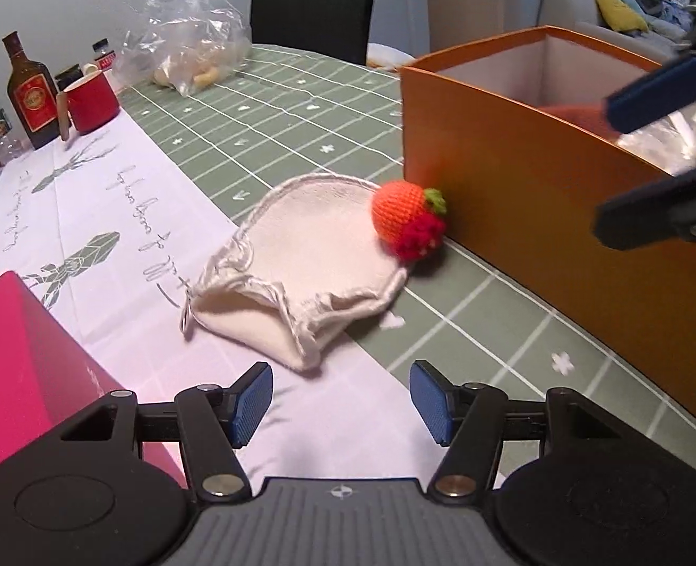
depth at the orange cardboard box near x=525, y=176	18.9 cm
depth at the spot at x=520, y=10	177.4 cm
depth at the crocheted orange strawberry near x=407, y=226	23.9 cm
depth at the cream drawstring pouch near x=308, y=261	26.8 cm
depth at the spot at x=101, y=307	26.9 cm
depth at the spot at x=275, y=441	19.2 cm
